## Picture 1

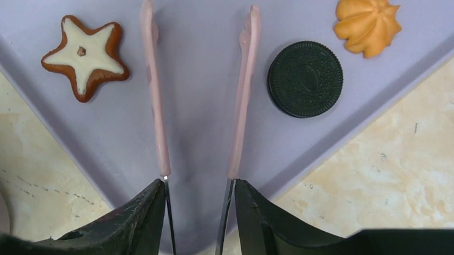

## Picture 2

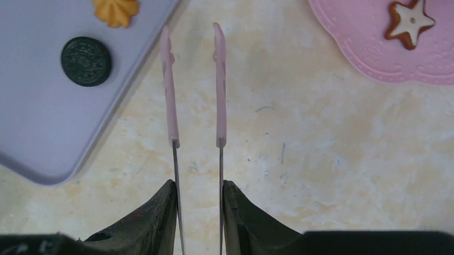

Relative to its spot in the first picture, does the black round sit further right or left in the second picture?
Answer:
Left.
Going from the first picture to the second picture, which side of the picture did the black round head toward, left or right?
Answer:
Left.
